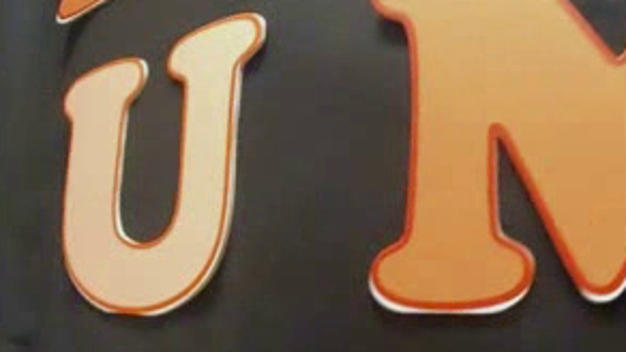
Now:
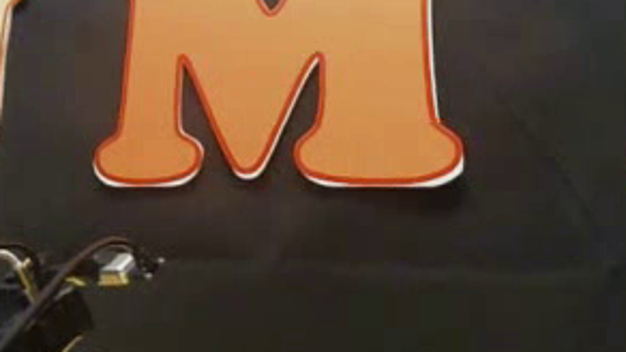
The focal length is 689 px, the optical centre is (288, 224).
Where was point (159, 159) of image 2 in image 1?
[468, 275]
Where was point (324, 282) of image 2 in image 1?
out of view
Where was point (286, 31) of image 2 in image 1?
out of view
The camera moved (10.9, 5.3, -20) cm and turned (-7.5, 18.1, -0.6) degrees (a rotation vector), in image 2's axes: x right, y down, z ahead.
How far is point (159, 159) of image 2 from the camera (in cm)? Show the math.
Same point in image 1: (468, 275)
Lens distortion: too large to triangulate
Depth by eye ~ 68.5 cm
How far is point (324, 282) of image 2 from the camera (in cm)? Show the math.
Same point in image 1: out of view, so can't triangulate
Depth by eye ~ 64.0 cm
